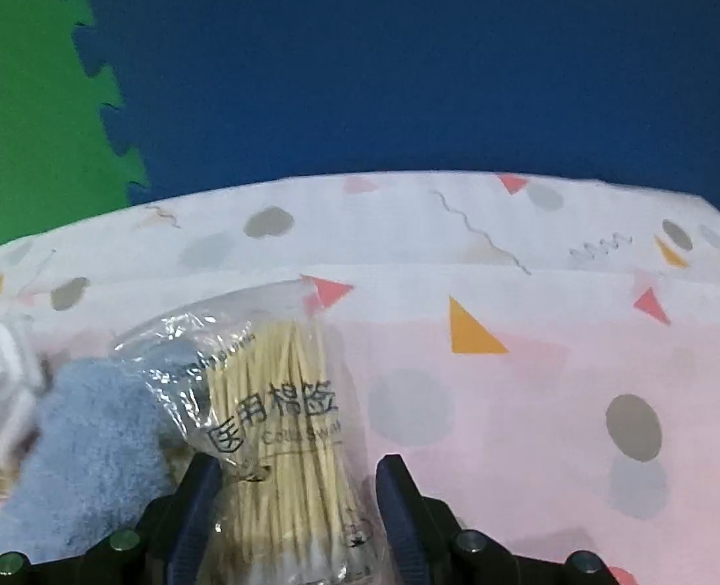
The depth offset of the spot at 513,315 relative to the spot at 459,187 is -85 mm.
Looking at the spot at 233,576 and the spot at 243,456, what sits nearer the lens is the spot at 233,576.
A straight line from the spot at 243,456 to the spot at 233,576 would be 37 mm long.
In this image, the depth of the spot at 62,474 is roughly 85 mm.
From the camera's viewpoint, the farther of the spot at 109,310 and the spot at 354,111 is the spot at 354,111.
